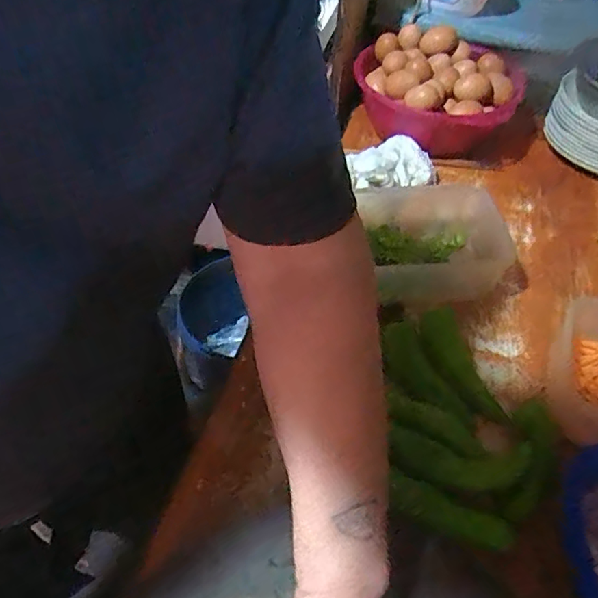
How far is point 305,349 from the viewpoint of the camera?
0.321m

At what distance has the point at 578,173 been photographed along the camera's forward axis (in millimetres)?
787

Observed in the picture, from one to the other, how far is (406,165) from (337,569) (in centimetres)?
59.1

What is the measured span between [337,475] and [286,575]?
0.128 metres

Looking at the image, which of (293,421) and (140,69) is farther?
(293,421)

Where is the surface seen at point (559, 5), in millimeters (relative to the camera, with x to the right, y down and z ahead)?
(455, -513, 905)

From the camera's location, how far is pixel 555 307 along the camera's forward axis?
2.087 ft

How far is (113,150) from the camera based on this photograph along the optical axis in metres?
0.243

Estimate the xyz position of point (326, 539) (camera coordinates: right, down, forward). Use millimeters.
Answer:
(17, 153, 330)

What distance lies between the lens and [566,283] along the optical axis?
0.660 metres

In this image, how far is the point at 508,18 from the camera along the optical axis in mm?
977

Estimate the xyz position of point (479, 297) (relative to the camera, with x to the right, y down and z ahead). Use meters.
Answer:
(0.218, -0.001, 0.623)

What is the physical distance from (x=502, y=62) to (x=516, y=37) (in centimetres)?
17.2

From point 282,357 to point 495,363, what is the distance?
0.340m

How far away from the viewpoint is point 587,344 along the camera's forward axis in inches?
22.58

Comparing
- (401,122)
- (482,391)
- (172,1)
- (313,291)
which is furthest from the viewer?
(401,122)

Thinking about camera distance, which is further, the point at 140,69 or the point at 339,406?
the point at 339,406

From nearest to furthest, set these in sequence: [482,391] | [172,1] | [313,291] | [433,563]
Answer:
[172,1] < [313,291] < [433,563] < [482,391]

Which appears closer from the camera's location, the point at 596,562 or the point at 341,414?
the point at 341,414

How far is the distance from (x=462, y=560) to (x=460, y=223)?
432 mm

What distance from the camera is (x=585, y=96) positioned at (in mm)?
779

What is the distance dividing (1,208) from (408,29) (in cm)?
80.4

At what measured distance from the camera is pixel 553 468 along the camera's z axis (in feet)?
1.553
